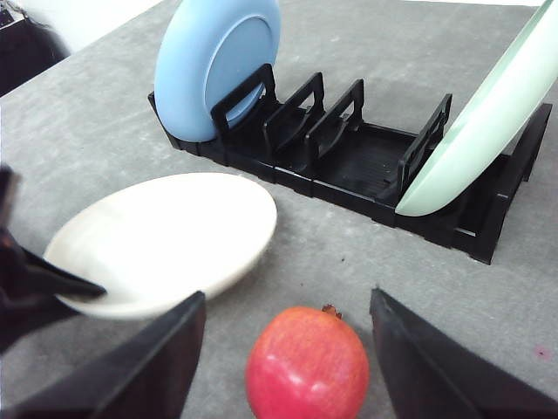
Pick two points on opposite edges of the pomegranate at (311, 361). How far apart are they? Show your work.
True span: about 7.5 cm
Endpoints: (248, 361), (368, 361)
Apparent span = 368 - 248 = 120 px
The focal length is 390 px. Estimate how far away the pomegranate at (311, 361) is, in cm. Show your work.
Distance = focal length * true span / apparent span = 390 * 7.5 / 120 = 24.4 cm
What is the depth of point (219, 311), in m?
0.344
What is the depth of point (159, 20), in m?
0.861
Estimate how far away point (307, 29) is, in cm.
68.5
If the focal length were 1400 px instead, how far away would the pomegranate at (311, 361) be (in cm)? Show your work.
Distance = focal length * true span / apparent span = 1400 * 7.5 / 120 = 87.5 cm
